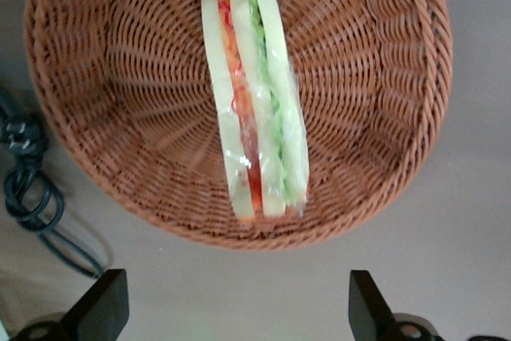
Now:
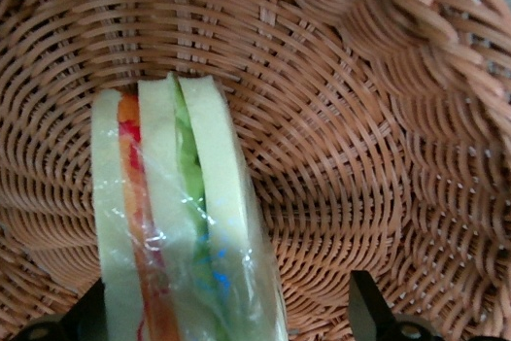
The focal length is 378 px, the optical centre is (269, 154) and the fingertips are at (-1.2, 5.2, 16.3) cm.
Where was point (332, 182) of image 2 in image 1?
[332, 53]
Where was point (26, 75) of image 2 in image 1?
out of view
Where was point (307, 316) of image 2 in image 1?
[316, 165]
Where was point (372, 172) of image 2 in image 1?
[356, 48]
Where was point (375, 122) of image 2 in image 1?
[357, 15]
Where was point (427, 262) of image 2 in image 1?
[391, 109]
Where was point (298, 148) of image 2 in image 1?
[313, 29]
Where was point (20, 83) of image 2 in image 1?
out of view
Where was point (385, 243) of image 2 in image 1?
[365, 103]
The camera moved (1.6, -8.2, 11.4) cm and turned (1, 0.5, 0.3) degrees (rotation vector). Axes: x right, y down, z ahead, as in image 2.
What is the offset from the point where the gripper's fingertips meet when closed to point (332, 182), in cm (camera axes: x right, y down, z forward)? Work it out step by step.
Same point in image 1: (332, 53)
Lens distortion: small
Without the rotation = (332, 53) rotated by (-1, -0.5, -0.3) degrees = (328, 60)
Parallax in y = 60 - 182 = -122 px
Pixels from centre = 60 - 154 = -94 px
Depth = (focal length · move down - pixels from centre · move ahead) / parallax = (378 · (-8.2) - (-94) · 11.4) / (-122) = (-3099.6 - (-1071.6)) / (-122) = -2028 / (-122) = 16.6 cm
Right of the camera = (x - centre x) · depth / focal length = (332 - 269) · 16.6 / 378 = 2.8 cm
Down from the camera = (y - centre y) · depth / focal length = (182 - 154) · 16.6 / 378 = 1.2 cm
From the fingertips = (right, down, depth) - fingertips = (2.8, 1.2, 16.6) - (-1.2, 5.2, 16.3) = (4.0, -4.0, 0.3) cm
Would the fingertips close on that exact spot? no
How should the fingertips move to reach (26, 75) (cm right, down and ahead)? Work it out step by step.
Same point in image 1: out of view, so can't triangulate
Estimated depth ≈ 15.6 cm
Right of the camera = (x - centre x) · depth / focal length = (26 - 269) · 15.6 / 378 = -10.0 cm
Down from the camera = (y - centre y) · depth / focal length = (75 - 154) · 15.6 / 378 = -3.3 cm
From the fingertips = (right, down, depth) - fingertips = (-10.0, -3.3, 15.6) - (-1.2, 5.2, 16.3) = (-8.8, -8.5, -0.7) cm
Would the fingertips close on that exact spot? no
